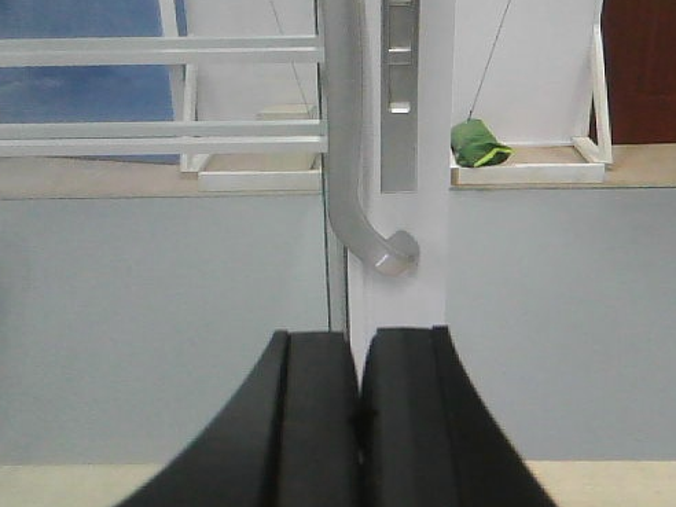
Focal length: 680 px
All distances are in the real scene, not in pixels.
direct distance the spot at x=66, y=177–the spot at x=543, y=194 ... 236.5 centimeters.
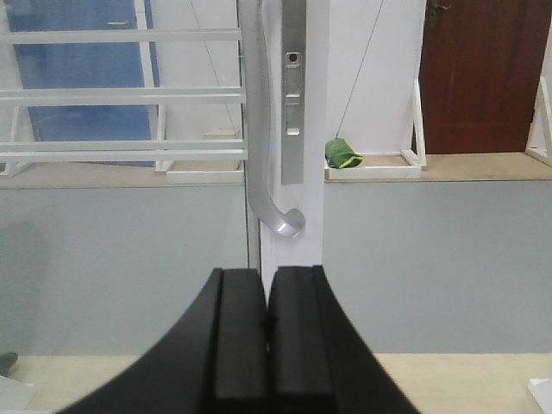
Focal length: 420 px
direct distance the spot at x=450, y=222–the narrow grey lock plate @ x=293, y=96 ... 195.9 centimeters.
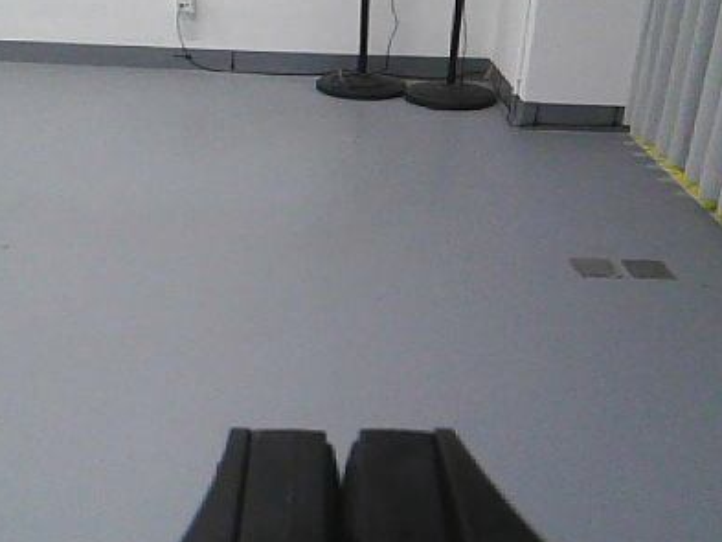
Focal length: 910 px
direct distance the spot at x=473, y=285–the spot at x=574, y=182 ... 88.3 centimeters.
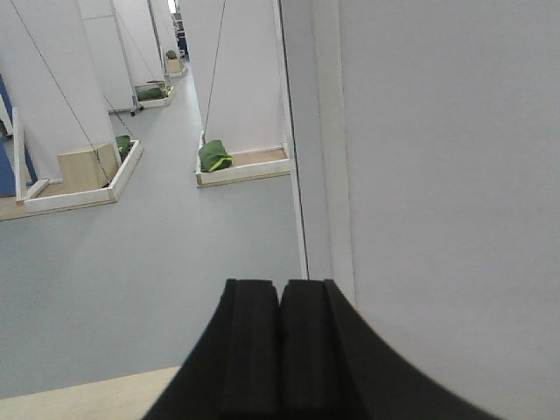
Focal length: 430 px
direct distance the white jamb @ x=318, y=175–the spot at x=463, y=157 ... 18.4 centimeters.
